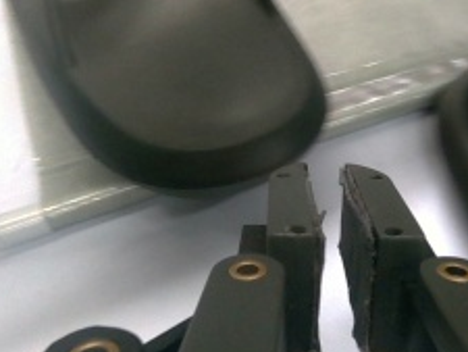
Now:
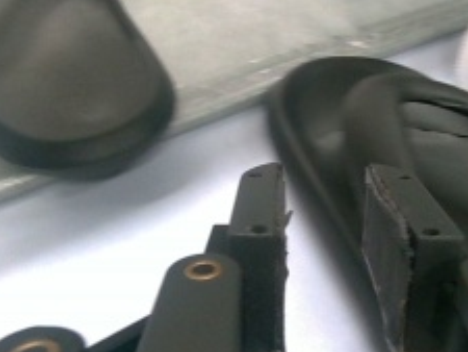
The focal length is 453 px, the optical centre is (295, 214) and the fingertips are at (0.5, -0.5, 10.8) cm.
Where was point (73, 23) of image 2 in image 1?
out of view
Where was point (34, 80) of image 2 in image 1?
[147, 59]
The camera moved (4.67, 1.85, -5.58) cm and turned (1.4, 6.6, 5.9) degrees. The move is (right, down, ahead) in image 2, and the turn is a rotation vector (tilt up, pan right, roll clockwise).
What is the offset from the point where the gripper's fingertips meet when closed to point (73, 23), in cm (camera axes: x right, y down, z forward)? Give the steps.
Match in image 1: out of view, so can't triangulate
Depth ≈ 23.6 cm
Right of the camera = (x − centre x) × depth / focal length = (73 − 295) × 23.6 / 453 = -11.6 cm
Down from the camera = (y − centre y) × depth / focal length = (23 − 214) × 23.6 / 453 = -10.0 cm
From the fingertips = (right, down, depth) − fingertips = (-11.6, -10.0, 23.6) − (0.5, -0.5, 10.8) = (-12.1, -9.5, 12.8) cm
Would closing now pinch that exact spot? no
